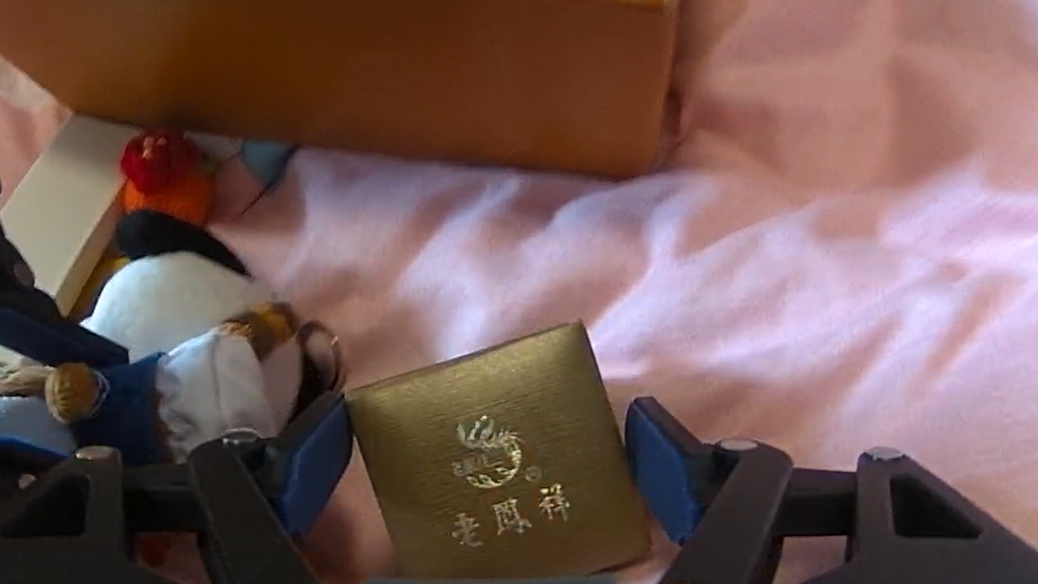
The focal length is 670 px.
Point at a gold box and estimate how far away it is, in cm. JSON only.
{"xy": [495, 459], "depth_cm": 13.4}
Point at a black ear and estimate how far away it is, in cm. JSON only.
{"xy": [146, 232], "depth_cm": 21.5}
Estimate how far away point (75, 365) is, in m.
0.157
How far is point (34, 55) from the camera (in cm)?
24.6
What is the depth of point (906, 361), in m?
0.145
